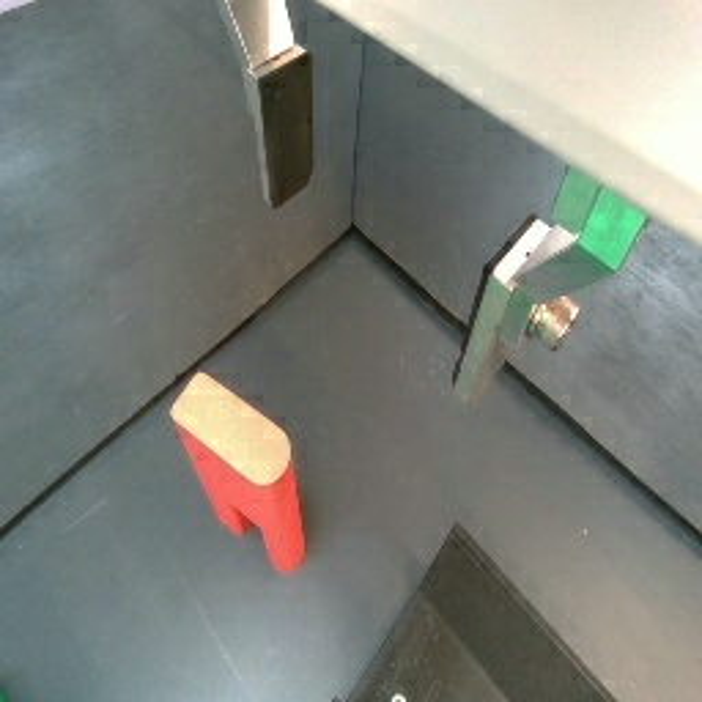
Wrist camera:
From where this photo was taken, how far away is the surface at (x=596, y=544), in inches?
approximately 11.1 inches

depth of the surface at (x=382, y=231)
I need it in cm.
approximately 39.0 centimeters

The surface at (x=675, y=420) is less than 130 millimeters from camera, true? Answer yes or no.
no

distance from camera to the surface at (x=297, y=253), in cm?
approximately 37.9 centimeters

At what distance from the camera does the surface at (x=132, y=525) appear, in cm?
approximately 28.6 centimeters

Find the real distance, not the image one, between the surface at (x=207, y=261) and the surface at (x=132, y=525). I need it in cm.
approximately 15.4 centimeters

